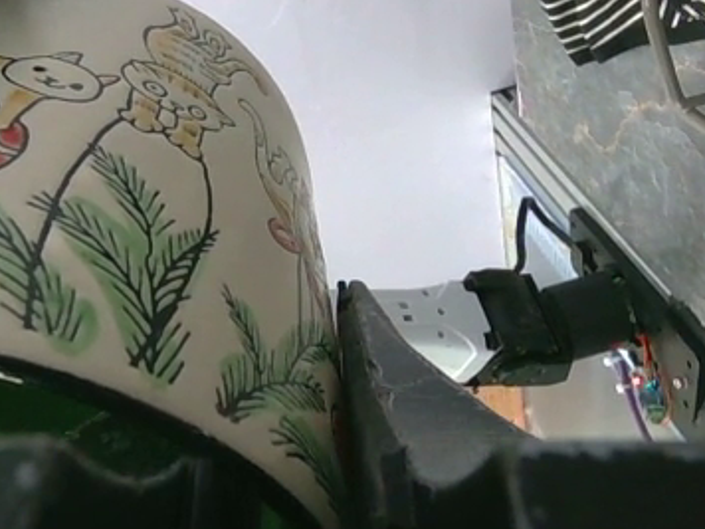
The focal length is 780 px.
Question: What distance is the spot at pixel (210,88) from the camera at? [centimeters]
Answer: Looking through the camera, the spot at pixel (210,88) is about 12.3 cm away.

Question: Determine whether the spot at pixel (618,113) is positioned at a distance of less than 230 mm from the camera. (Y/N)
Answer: N

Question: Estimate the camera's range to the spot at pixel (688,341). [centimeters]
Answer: The distance from the camera to the spot at pixel (688,341) is 54.4 cm.

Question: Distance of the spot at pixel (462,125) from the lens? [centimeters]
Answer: From the viewpoint of this photo, the spot at pixel (462,125) is 87.4 cm away.

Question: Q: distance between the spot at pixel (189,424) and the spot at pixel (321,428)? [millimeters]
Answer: Straight-line distance, the spot at pixel (189,424) to the spot at pixel (321,428): 22 mm.

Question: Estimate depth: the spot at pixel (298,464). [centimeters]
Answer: The spot at pixel (298,464) appears at a camera distance of 8.4 cm.

